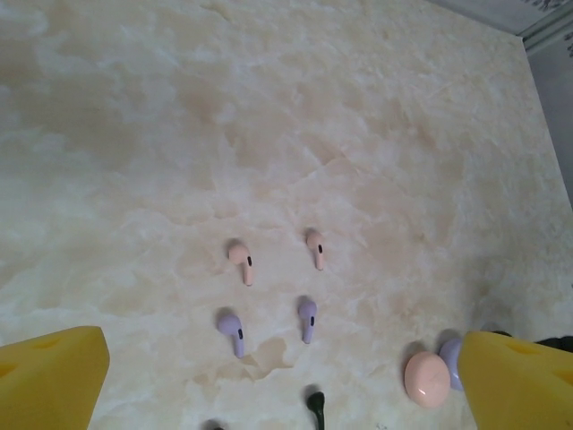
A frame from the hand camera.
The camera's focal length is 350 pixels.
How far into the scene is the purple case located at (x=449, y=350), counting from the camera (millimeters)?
The purple case located at (x=449, y=350) sits about 351 mm away.
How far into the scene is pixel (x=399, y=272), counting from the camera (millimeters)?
Pixel (x=399, y=272) sits about 361 mm away.
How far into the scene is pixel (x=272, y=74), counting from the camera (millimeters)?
Pixel (x=272, y=74) sits about 340 mm away.
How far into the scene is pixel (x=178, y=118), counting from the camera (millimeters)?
Pixel (x=178, y=118) sits about 284 mm away.
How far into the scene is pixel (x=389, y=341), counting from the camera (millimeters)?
Pixel (x=389, y=341) sits about 334 mm away.
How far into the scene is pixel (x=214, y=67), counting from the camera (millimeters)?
Pixel (x=214, y=67) sits about 311 mm away.
